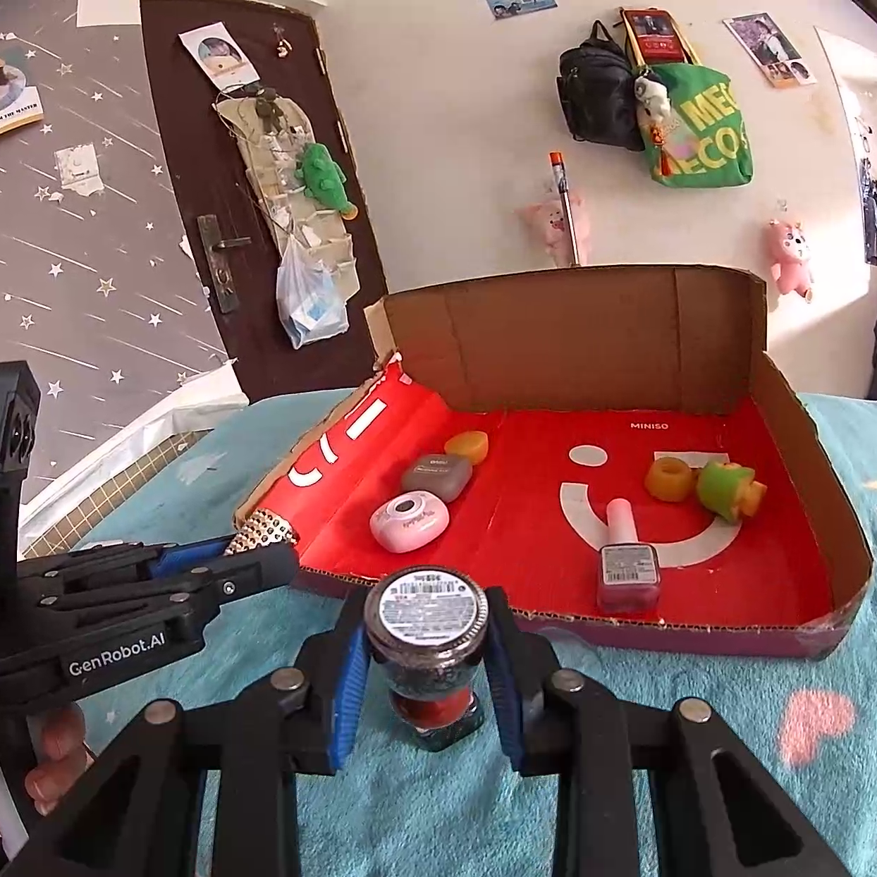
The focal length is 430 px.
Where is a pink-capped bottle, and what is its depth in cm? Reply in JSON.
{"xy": [629, 565], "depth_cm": 21.0}
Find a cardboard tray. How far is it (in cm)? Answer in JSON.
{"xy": [636, 361], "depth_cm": 34.1}
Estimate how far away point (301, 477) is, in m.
0.326
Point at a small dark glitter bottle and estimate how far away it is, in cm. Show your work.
Location: (425, 615)
Opposite edges: (374, 658), (480, 658)
Size in pixels = 480 - 374 = 106 px
True size ≈ 2.5 cm
Distance from the camera = focal length · true size / size in pixels = 430 · 2.5 / 106 = 10.1 cm
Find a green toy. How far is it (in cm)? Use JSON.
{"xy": [323, 176], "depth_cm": 97.5}
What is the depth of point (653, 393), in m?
0.351
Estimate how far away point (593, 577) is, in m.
0.235
